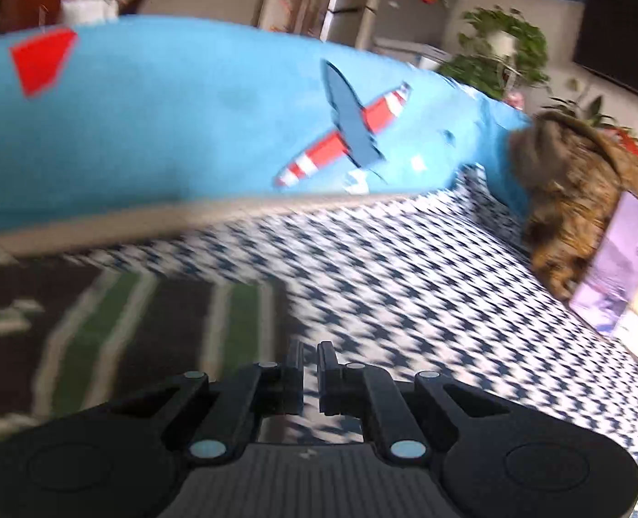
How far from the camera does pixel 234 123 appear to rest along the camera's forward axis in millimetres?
284

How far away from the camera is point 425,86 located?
0.394 m

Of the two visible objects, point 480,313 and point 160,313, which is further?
point 480,313

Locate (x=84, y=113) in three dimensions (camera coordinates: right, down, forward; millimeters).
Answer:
(-186, -119, 207)

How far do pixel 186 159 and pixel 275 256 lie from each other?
0.117m

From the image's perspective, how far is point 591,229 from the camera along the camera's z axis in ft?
0.939

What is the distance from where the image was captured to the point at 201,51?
0.806 feet

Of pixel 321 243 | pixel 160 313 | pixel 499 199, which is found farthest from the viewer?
pixel 499 199

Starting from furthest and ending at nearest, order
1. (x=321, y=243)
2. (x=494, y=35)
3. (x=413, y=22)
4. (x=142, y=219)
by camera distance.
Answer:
(x=413, y=22), (x=494, y=35), (x=321, y=243), (x=142, y=219)

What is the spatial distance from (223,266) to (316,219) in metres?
0.115

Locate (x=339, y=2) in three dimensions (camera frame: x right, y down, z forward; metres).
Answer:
(0.168, -1.893, 1.981)

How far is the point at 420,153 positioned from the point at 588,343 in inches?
12.20

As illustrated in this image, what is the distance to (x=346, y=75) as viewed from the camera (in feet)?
1.088

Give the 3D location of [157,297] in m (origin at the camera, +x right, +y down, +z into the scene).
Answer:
(-0.099, 0.023, 0.193)

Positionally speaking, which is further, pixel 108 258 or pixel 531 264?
pixel 531 264

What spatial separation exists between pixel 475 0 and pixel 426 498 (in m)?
2.500

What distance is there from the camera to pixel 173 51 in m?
0.232

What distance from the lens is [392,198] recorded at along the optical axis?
0.399 meters

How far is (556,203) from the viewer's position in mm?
313

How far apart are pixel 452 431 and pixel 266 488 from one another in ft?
0.135

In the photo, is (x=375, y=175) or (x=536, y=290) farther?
(x=375, y=175)

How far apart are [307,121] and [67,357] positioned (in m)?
0.292

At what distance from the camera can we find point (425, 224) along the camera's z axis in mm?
376
